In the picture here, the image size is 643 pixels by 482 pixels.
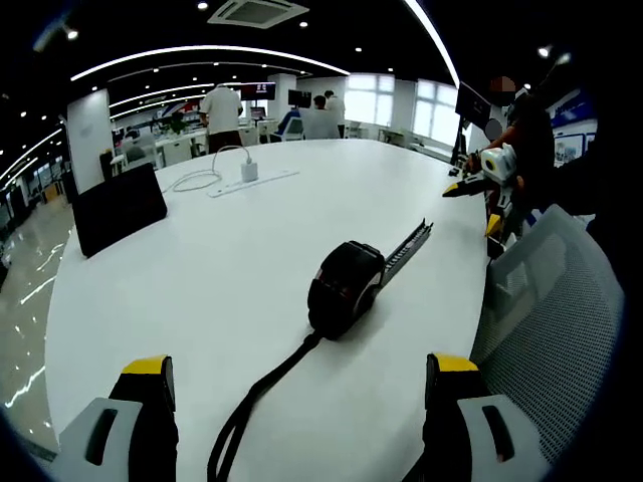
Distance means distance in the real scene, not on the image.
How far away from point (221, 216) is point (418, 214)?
0.45 metres

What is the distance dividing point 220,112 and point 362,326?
328.7cm

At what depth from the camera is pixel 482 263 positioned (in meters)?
0.32

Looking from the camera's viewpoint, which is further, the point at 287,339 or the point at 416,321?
the point at 416,321

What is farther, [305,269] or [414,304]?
[305,269]

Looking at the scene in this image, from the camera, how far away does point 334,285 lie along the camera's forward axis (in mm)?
172

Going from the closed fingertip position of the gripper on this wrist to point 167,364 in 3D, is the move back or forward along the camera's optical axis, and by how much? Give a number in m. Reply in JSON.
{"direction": "back", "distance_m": 0.035}

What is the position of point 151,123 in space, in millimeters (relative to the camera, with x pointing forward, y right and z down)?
(3741, -4285, -3554)

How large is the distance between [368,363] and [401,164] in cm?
101.7

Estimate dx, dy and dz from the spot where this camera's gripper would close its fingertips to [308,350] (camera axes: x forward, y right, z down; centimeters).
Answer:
(7.9, -0.5, 3.6)

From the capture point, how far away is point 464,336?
202 millimetres

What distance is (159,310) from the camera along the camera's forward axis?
0.21 metres

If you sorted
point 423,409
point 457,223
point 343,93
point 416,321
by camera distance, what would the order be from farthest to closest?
point 343,93, point 457,223, point 416,321, point 423,409

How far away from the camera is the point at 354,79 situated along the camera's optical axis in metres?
4.48

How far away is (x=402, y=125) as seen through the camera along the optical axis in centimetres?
429.4

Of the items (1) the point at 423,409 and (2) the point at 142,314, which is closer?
(1) the point at 423,409

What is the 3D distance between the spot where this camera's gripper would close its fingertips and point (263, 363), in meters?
0.09

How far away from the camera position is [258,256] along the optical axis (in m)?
0.30

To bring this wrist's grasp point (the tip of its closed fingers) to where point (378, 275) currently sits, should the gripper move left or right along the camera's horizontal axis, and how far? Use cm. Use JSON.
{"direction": "right", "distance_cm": 6.0}

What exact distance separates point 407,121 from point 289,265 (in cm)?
564.7

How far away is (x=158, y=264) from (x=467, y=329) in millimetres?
455

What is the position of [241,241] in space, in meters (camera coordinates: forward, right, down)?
(0.332, -0.110, -0.021)

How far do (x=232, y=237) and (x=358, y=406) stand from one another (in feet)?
0.99

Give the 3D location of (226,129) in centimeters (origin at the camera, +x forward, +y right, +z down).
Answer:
(255.5, -121.0, -182.3)

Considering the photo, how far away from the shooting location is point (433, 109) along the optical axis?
3.56 metres

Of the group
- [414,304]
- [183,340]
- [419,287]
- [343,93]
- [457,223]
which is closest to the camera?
[183,340]

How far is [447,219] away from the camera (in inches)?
18.26
